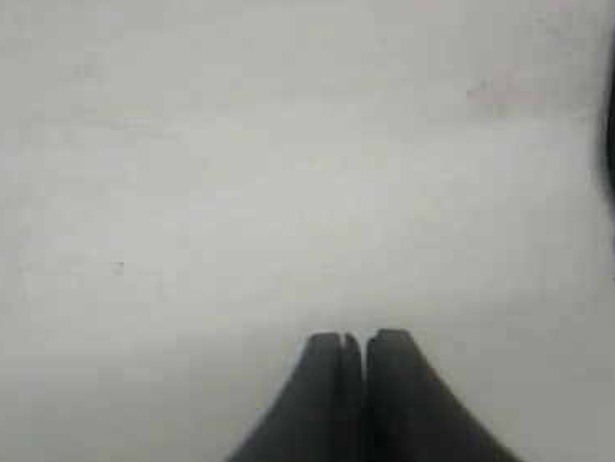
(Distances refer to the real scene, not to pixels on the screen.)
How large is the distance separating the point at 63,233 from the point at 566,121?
0.178m

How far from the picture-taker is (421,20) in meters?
0.286

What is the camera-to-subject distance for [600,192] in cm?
28.3

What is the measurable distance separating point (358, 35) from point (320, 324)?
10.2 centimetres

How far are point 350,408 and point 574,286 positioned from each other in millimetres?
205

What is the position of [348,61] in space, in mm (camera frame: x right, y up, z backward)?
(15, 60, -284)

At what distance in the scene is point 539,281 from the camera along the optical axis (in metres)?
0.280

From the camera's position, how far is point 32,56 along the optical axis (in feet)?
0.919

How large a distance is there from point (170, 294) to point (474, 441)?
0.657 ft

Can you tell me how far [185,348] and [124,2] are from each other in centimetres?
12.0

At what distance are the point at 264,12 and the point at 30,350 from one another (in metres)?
0.138

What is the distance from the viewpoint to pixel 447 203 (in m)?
0.281

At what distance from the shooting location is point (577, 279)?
280 millimetres

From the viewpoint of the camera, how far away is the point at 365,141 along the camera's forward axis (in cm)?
28.2

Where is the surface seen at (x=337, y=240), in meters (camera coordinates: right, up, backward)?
(0.010, -0.003, -0.278)

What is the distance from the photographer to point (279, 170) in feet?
0.918

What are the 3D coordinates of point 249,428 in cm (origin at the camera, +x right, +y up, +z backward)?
(-1.9, -6.5, -27.1)

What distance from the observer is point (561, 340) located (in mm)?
278
